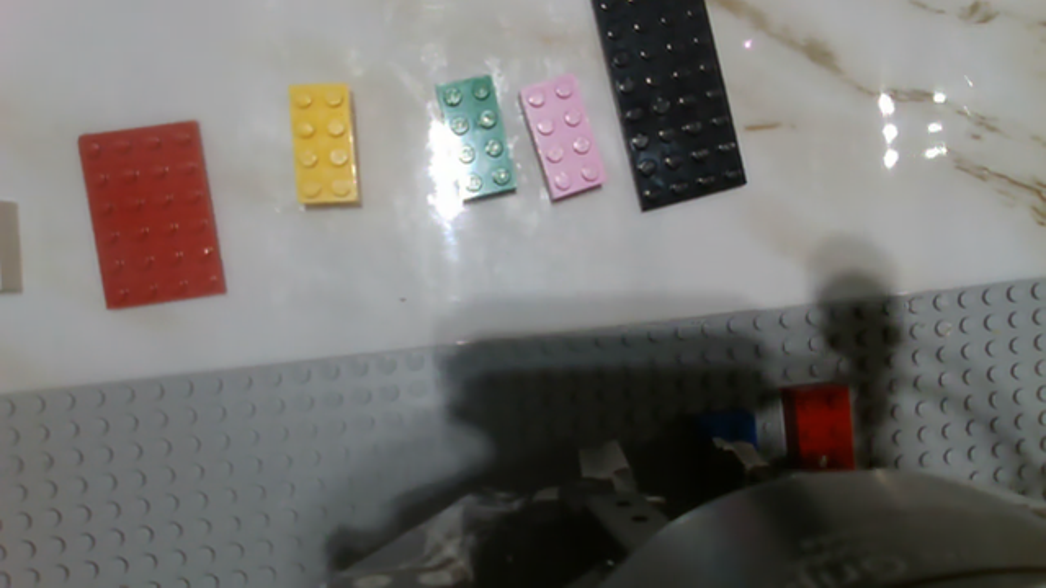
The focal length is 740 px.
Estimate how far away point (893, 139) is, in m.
0.23
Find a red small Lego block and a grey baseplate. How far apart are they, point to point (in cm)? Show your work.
Red small Lego block: pixel (143, 162), depth: about 20.4 cm
Grey baseplate: pixel (183, 481), depth: about 21.0 cm
Offset in the image plane: about 8.9 cm
Depth offset = 21.0 - 20.4 = 0.6 cm
Straight-line distance = sqrt(offset in the image plane^2 + depth offset^2) = sqrt(8.9^2 + 0.6^2) = 8.9 cm
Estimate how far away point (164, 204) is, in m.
0.20
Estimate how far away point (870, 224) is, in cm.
22.6
